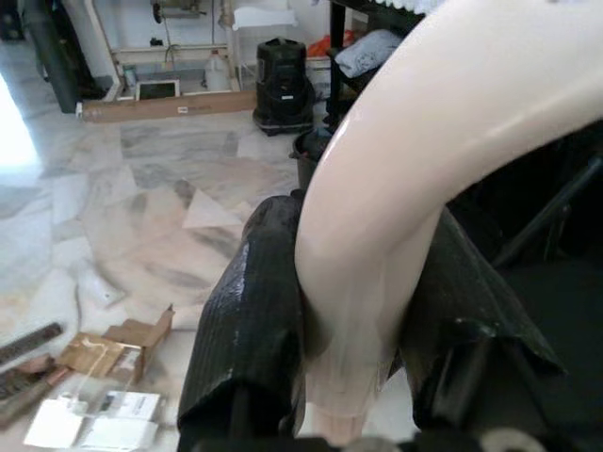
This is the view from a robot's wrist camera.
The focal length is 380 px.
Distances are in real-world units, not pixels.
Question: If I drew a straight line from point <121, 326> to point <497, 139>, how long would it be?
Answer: 109.5 cm

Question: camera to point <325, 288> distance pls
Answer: 6.2 cm

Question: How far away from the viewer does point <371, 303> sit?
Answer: 6.2 cm

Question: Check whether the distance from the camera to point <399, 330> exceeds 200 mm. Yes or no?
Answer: no

